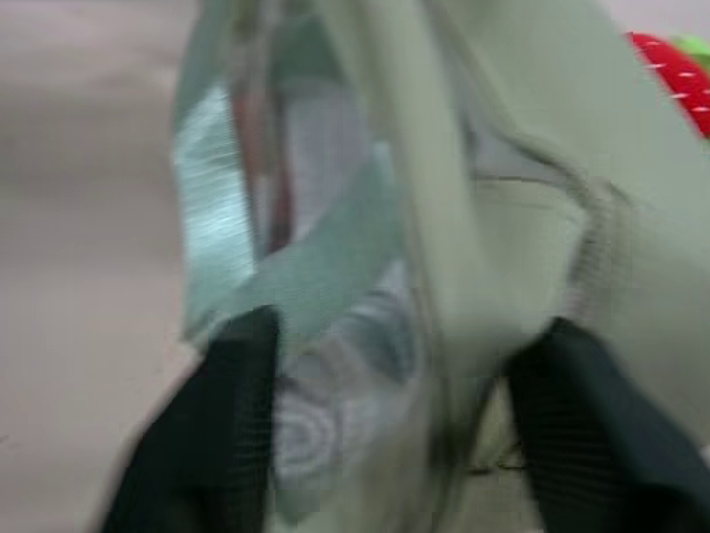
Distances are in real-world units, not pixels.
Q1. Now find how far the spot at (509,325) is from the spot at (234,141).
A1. It comes to 0.132 m.

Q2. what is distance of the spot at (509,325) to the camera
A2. It's roughly 0.083 m from the lens.

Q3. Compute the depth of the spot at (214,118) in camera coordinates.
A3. Roughly 0.194 m.

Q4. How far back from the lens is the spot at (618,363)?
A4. I'd estimate 0.074 m.

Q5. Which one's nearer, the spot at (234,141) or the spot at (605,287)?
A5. That would be the spot at (605,287).

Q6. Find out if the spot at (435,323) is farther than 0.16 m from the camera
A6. no

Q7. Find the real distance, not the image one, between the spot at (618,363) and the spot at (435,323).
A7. About 0.025 m, straight-line.

